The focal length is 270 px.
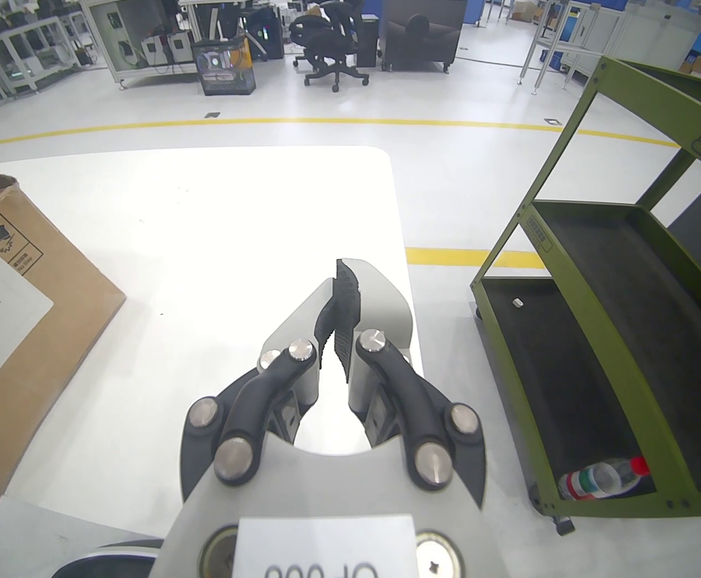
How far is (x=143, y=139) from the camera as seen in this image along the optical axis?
1869 mm

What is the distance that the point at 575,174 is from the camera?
5.455ft

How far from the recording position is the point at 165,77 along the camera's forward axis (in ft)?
9.093

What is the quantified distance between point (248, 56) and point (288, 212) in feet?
9.446

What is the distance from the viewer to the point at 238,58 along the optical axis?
2.187 meters

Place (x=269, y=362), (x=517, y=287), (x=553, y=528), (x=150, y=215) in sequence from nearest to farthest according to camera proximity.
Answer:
(x=269, y=362)
(x=150, y=215)
(x=553, y=528)
(x=517, y=287)

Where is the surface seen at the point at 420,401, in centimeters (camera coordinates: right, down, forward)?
(1.8, 3.0, 7.1)

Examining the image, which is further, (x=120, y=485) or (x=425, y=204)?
(x=425, y=204)

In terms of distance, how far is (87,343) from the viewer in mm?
260

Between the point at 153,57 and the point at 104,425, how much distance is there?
386.9cm

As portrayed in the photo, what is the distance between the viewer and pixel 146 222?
1.270ft

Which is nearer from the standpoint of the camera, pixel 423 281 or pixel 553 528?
pixel 553 528

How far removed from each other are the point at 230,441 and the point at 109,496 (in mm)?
258

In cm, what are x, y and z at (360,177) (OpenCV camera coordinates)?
(1.5, -19.5, 45.8)

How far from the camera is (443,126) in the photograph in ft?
6.544

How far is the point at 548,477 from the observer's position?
1.994 feet

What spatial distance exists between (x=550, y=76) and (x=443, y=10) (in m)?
1.634
